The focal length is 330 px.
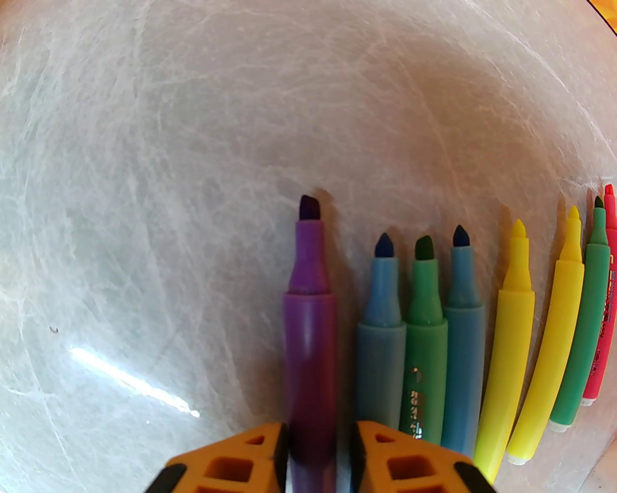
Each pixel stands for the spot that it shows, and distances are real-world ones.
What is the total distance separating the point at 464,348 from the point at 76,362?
0.13 m

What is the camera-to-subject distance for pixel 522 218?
0.11 m

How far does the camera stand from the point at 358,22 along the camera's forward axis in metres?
0.09

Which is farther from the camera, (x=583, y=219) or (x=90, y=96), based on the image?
(x=583, y=219)

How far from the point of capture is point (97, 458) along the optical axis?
0.09 m

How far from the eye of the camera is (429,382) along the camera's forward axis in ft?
0.29

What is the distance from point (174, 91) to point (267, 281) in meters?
0.07

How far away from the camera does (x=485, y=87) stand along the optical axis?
0.10 m

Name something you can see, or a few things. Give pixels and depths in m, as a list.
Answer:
- purple pen (308,313): 0.082 m

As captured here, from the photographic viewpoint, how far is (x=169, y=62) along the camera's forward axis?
0.09 metres

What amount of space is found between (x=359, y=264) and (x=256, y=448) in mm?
61

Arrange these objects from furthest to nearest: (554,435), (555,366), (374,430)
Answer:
(554,435), (555,366), (374,430)

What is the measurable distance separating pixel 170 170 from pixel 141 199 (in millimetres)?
13

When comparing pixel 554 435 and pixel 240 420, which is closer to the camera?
pixel 240 420

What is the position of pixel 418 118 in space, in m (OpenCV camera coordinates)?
(0.037, -0.051, 0.099)

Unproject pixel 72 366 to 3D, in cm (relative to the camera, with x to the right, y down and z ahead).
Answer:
(-8.5, 3.6, 8.5)

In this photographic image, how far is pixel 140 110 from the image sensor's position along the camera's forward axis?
0.278 ft

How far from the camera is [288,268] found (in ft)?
0.31
